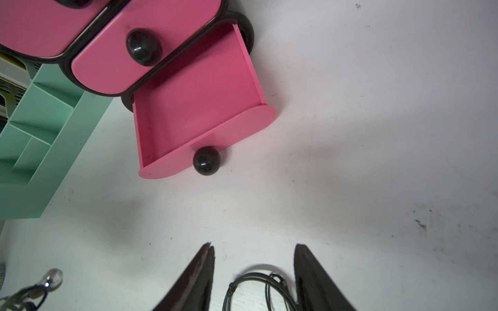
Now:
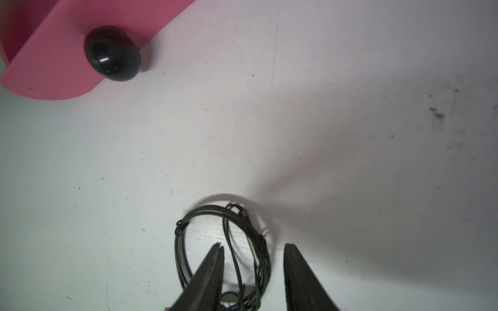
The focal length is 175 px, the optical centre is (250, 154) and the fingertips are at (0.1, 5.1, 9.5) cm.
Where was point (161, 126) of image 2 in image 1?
[225, 205]
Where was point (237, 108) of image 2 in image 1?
[281, 201]
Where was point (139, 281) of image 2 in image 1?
out of view
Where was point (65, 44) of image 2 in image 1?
[182, 155]
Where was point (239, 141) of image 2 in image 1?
[281, 224]
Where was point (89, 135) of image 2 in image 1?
[169, 204]
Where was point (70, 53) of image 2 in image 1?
[183, 159]
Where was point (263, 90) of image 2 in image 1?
[300, 191]
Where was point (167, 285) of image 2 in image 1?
out of view
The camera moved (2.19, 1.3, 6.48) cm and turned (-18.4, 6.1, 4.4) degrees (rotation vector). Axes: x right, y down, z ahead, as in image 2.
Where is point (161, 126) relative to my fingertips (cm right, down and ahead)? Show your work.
Same point in image 1: (225, 205)
Lens distortion: small
Corrected for the turn = (225, 205) rotated by (18.4, -6.1, -4.4) degrees = (209, 150)
Shift in x = 209 − 161 = 48 px
Pixels from centre = 209 − 250 = -41 px
Depth = (focal length × move right − pixels from centre × move ahead) ÷ shift = (175 × 2.19 − (-41) × 6.48) ÷ 48 = (383.25 − (-265.68)) ÷ 48 = 648.93 ÷ 48 = 13.5 cm
Right of the camera ≈ -6.8 cm
Down from the camera ≈ -2.0 cm
From the fingertips = (right, down, depth) − fingertips = (-6.8, -2.0, 13.5) − (0.1, 5.1, 9.5) = (-6.9, -7.1, 4.0) cm
If I closed now, would that point be between the fingertips? no
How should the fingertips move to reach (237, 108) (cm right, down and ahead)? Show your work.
Same point in image 1: (281, 201)
Lens distortion: small, but non-square pixels can throw off triangulation
Estimated depth ≈ 11.8 cm
Right of the camera ≈ -0.9 cm
Down from the camera ≈ -2.9 cm
From the fingertips = (right, down, depth) − fingertips = (-0.9, -2.9, 11.8) − (0.1, 5.1, 9.5) = (-1.0, -8.0, 2.3) cm
If I closed now, would that point be between the fingertips? no
